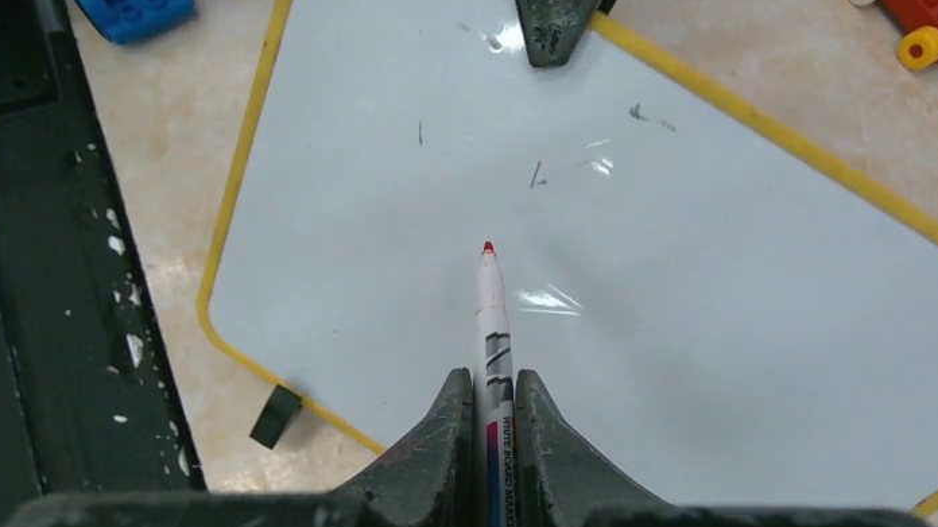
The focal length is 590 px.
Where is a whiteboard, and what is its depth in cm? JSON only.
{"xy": [787, 360], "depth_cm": 20.1}
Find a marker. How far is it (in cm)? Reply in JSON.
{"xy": [493, 343], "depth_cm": 14.2}
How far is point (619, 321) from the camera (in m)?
0.212
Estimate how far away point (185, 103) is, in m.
0.346
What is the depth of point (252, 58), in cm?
36.1
